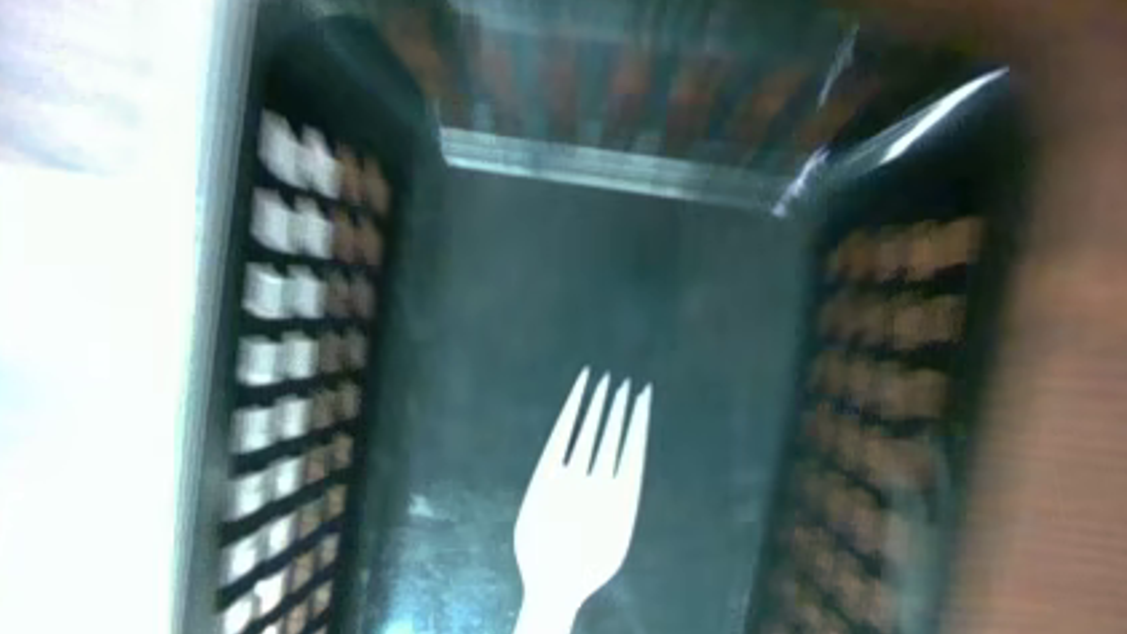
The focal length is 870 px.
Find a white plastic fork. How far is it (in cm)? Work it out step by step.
Pixel: (582, 493)
Opposite edges: (515, 549), (610, 575)
Size in the image = √((610 - 515)² + (575 - 549)²) = 98 px
True size ≈ 2.6 cm
Distance = focal length × true size / size in the image = 870 × 2.6 / 98 = 23.1 cm
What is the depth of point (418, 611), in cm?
23.4
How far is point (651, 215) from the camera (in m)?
0.219
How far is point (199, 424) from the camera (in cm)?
14.9
